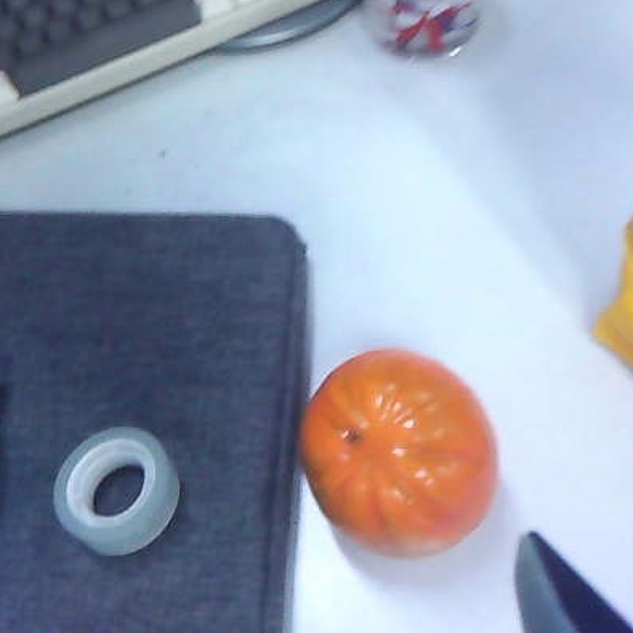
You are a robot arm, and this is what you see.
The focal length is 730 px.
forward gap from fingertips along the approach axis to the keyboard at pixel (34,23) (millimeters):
393
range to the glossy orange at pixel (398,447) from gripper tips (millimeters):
174
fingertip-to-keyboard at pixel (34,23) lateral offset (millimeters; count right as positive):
-162
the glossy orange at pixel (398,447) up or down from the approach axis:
down
